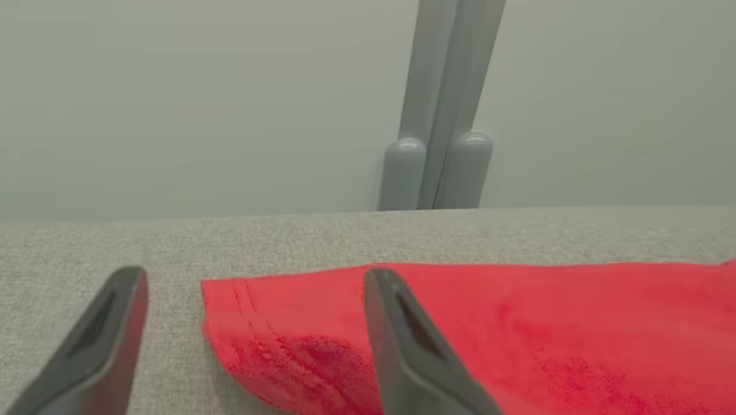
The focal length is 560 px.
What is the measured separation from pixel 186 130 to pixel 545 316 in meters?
0.385

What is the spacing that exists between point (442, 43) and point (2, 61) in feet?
1.233

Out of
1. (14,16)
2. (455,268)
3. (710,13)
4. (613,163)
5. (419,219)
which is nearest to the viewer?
(455,268)

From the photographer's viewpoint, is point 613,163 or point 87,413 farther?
point 613,163

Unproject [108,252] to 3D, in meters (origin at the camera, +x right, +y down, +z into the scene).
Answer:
(-0.114, 0.019, 0.228)

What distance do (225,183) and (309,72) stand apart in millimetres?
136

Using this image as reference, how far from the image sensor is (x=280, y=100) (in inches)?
19.70

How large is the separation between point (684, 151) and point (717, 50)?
102 millimetres

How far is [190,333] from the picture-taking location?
0.189 m

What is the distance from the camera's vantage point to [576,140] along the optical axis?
1.948 ft

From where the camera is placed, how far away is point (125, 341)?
81mm

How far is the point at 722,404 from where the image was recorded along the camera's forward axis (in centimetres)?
18.3

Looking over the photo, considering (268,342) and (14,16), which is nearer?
(268,342)

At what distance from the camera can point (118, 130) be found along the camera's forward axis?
19.08 inches

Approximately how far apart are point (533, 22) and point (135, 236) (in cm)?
40.1

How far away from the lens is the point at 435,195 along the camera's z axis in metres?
0.600

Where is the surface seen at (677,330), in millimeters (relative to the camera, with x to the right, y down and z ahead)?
(100, 41, 204)

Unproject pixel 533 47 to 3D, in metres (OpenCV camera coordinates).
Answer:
(0.137, -0.136, 0.530)

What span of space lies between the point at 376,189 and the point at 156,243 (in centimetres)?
35.8

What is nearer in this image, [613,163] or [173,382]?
[173,382]

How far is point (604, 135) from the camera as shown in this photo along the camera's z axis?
23.44 inches

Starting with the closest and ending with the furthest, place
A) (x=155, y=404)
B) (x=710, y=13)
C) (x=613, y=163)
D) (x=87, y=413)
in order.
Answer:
(x=87, y=413), (x=155, y=404), (x=710, y=13), (x=613, y=163)

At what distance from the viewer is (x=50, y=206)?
515 mm
